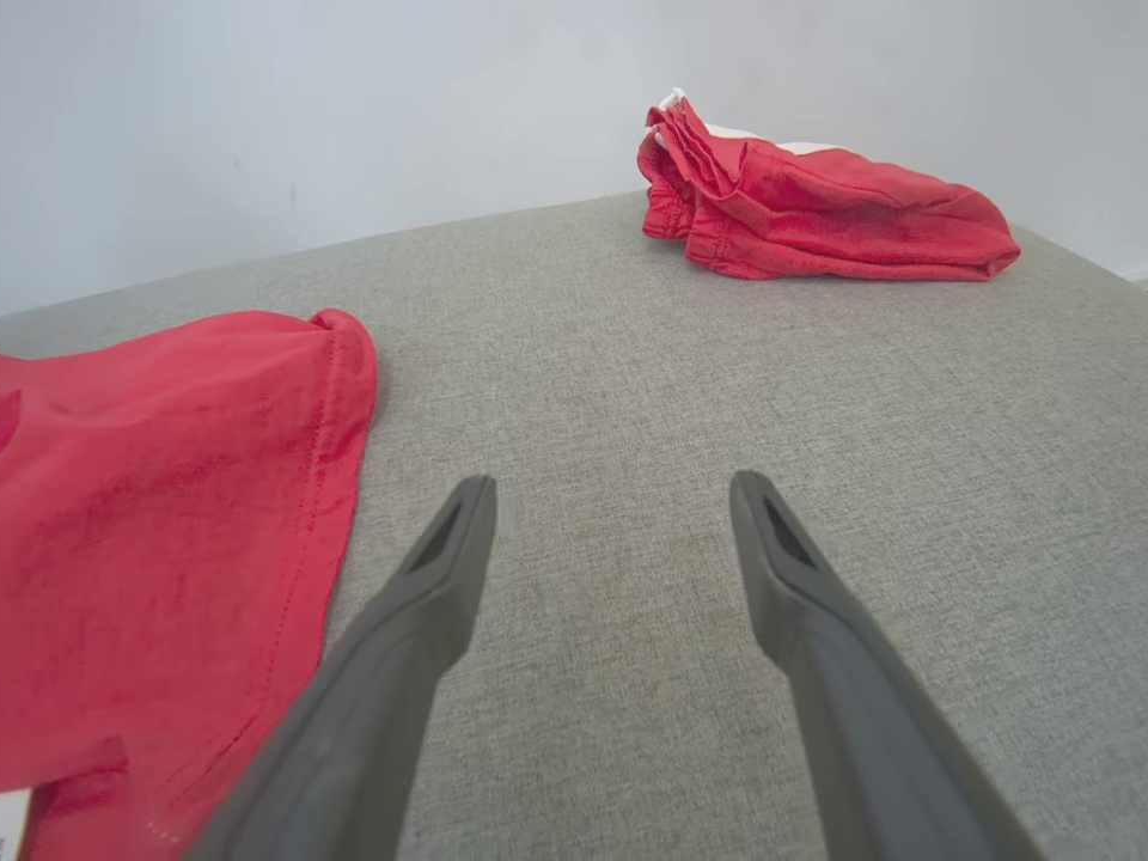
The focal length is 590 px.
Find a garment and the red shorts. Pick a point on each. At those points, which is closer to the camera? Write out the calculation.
Garment: pixel (108, 539), depth: about 15.7 cm
Red shorts: pixel (824, 203), depth: about 26.6 cm
Compare the depths: 15.7 < 26.6
Closer: garment
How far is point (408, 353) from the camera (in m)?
0.252
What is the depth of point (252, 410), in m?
0.191
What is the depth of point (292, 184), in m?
0.514
